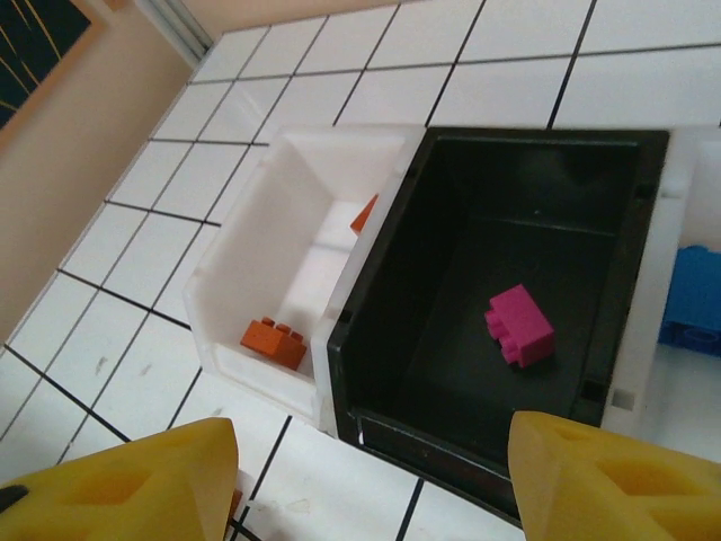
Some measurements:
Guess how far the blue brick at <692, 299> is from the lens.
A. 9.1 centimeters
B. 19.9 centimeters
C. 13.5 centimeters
B.
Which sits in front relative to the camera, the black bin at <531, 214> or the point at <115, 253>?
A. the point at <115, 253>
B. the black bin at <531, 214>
B.
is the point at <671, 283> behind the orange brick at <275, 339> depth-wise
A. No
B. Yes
A.
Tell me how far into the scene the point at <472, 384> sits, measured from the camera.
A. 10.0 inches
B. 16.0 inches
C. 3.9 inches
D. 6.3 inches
A.
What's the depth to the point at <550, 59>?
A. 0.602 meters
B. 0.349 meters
B.
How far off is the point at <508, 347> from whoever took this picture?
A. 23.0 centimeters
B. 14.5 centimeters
A.
